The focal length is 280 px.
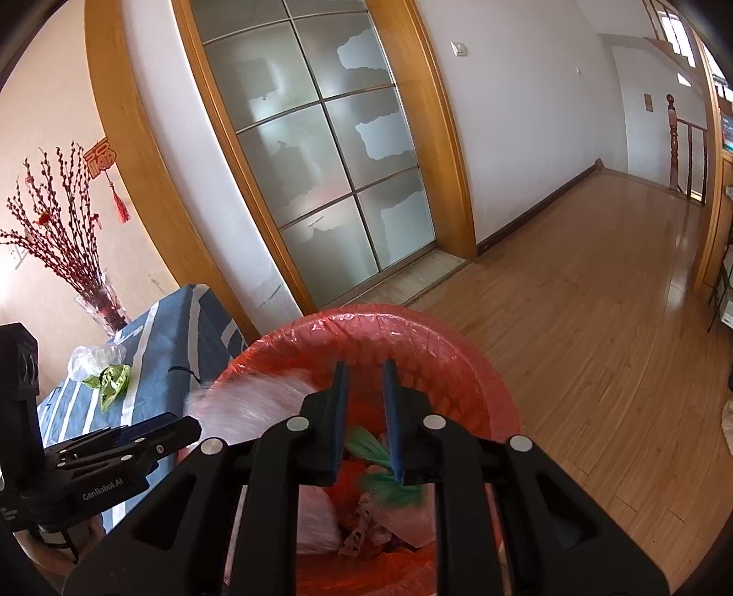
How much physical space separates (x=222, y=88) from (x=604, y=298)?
2.020 m

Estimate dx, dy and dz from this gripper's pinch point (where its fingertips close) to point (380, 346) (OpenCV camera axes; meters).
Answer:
(0.014, 0.014, 0.168)

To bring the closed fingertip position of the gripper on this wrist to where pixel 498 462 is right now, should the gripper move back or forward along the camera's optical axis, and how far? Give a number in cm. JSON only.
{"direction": "back", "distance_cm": 6.5}

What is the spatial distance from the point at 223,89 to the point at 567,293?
6.105 ft

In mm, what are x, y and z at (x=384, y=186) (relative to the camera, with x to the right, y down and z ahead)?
(98, -606, 1450)

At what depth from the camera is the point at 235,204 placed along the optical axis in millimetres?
868

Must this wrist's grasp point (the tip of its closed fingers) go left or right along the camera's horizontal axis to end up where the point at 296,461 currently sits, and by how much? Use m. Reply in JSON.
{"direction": "left", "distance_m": 0.019}

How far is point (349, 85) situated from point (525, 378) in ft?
5.024

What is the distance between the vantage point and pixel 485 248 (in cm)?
161.7

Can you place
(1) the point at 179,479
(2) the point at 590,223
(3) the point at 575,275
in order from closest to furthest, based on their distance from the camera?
1. (1) the point at 179,479
2. (3) the point at 575,275
3. (2) the point at 590,223

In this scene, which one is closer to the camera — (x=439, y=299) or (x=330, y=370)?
(x=330, y=370)

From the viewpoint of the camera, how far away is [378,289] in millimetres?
1632

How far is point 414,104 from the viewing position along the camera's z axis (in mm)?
1200

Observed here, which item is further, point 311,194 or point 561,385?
point 311,194

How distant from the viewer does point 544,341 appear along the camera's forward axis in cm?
100.5

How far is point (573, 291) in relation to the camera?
114.5cm

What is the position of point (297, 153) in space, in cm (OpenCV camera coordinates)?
(-31.6, -66.8, 115.9)

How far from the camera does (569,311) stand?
3.510ft

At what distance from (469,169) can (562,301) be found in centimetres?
83.0

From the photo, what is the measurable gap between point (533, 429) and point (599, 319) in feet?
2.114

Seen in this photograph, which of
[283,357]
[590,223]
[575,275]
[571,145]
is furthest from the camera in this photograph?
[571,145]

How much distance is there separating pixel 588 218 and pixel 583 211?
14.6cm

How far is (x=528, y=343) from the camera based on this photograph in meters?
1.030

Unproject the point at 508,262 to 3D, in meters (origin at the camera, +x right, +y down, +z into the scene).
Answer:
(0.825, -0.213, 1.483)

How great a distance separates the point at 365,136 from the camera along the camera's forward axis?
127.9 cm

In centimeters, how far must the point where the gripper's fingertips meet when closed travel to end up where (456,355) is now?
10.8

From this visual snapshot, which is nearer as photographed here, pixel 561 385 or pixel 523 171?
pixel 561 385
